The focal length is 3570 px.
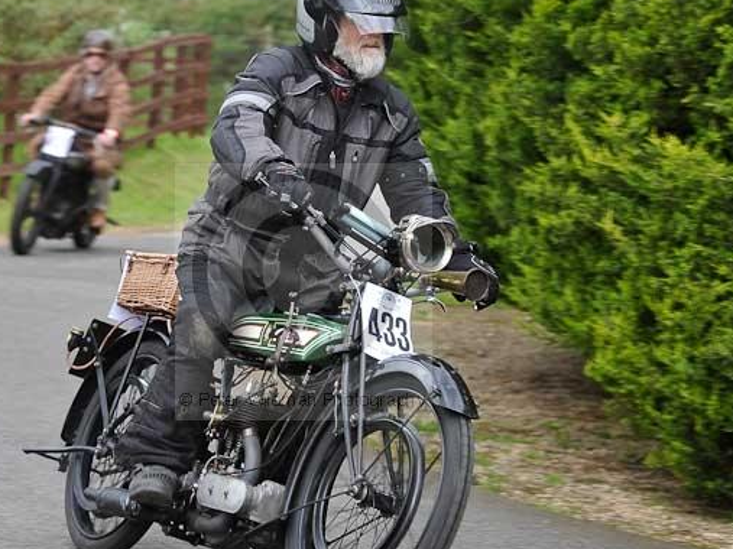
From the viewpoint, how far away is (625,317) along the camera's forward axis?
1583 centimetres

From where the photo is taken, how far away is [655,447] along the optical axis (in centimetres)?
1862

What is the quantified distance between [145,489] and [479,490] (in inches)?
177

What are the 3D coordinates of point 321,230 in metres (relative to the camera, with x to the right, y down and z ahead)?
(-0.15, -0.15, 11.73)

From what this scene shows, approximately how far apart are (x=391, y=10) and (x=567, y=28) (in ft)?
18.9

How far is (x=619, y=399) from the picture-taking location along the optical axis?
16.9 metres

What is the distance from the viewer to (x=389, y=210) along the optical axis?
1293 centimetres

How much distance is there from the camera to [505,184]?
19.7 metres

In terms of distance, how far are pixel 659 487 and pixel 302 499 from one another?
5564mm

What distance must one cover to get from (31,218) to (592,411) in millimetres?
16047

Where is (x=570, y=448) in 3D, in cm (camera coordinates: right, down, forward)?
(106, 91, 1866)

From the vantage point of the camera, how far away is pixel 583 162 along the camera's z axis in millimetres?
16805

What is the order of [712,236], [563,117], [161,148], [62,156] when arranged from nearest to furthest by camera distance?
[712,236] < [563,117] < [62,156] < [161,148]

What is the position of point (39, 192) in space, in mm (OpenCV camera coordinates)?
(-3208, -802, 34984)

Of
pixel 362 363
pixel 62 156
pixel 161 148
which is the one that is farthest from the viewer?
pixel 161 148

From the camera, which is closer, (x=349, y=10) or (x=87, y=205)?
(x=349, y=10)

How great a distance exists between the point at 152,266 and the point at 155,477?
1.36 m

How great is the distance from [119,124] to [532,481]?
1841 centimetres

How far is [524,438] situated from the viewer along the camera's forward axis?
1903 cm

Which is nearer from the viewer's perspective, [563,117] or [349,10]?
[349,10]

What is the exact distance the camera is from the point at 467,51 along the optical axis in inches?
824

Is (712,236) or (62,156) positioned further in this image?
(62,156)

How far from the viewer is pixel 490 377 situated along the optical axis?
22.1 metres
